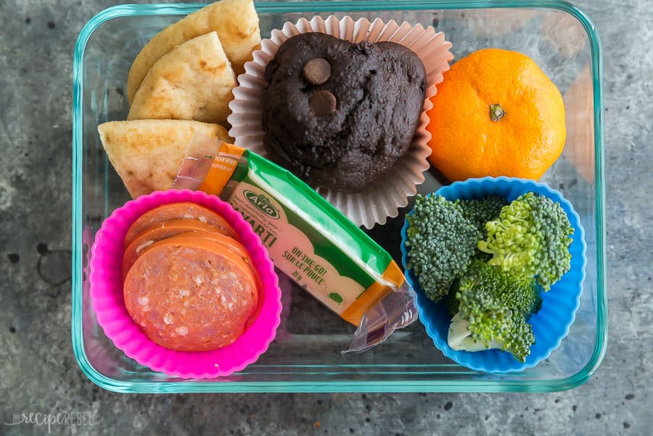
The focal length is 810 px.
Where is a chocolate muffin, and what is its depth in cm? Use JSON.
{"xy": [341, 108], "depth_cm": 28.0}
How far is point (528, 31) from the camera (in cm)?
32.0
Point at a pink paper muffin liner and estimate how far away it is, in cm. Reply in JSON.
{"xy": [354, 33], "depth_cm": 30.6}
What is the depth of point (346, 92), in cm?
27.9
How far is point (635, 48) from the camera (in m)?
0.330
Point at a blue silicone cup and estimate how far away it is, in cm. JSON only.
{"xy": [552, 299], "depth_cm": 29.4}
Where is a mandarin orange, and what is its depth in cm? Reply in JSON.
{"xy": [495, 118], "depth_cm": 28.6}
